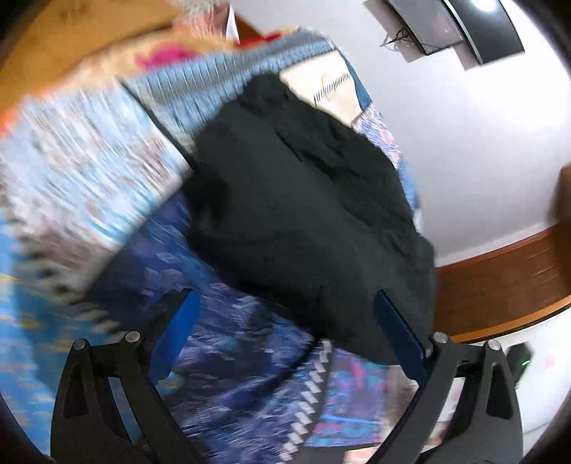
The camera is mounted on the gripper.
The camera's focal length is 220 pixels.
is the camera less than 700 millimetres away from the point at (429,140) -> nope
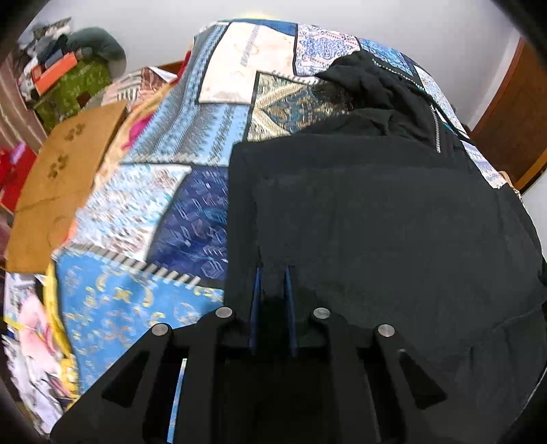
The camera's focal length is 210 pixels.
is the camera less than 200 millimetres away from the point at (321,46) -> nope
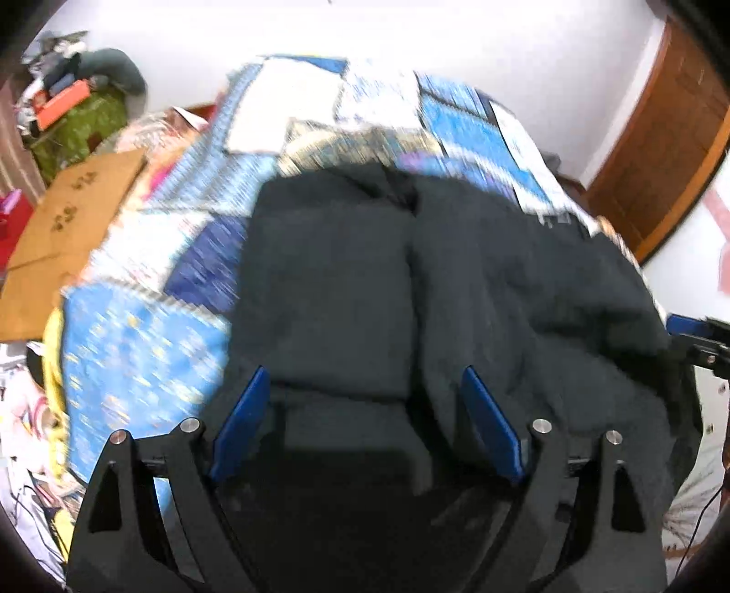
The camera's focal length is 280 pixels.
is the camera less than 90 millimetres away from the point at (127,319) -> nope
